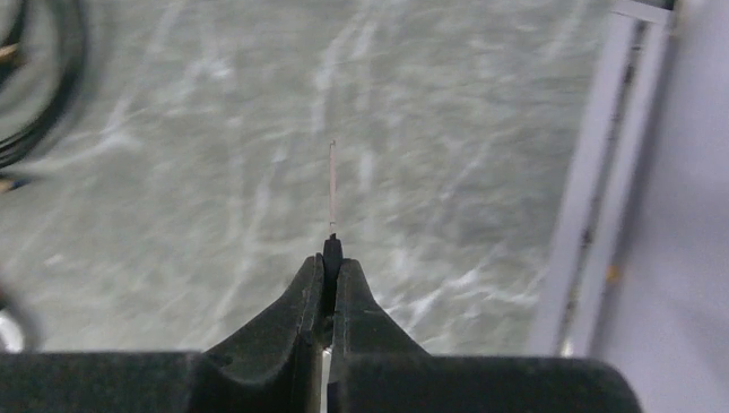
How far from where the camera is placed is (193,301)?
268mm

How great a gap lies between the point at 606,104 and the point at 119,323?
29.9 centimetres

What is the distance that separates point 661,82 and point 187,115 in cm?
28.0

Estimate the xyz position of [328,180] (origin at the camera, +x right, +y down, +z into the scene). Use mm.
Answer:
(-20, -14, 273)

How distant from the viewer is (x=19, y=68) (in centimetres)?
27.3

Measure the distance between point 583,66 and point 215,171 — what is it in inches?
8.51

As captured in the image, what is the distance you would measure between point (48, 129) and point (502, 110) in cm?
25.2

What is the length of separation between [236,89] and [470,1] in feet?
0.47

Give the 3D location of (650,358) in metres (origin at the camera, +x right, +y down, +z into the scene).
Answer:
(0.147, 0.078, 0.254)

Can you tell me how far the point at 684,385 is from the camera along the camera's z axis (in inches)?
8.88

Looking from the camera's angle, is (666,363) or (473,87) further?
(473,87)

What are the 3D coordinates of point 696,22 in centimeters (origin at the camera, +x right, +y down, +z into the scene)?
(19.7, -11.0, 29.4)

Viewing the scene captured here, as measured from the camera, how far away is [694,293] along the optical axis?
0.772 feet

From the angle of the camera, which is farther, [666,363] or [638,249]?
[638,249]

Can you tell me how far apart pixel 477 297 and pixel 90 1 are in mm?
277

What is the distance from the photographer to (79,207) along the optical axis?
27.0cm

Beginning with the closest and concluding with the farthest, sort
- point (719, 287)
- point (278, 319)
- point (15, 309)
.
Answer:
point (278, 319)
point (719, 287)
point (15, 309)

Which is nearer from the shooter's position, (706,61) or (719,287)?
(719,287)

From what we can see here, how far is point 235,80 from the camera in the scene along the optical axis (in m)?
0.28

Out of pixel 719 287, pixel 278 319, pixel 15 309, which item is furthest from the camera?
pixel 15 309

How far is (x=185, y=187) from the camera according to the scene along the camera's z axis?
27.2cm

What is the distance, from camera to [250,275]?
26.9cm

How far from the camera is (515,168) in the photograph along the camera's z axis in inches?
10.83
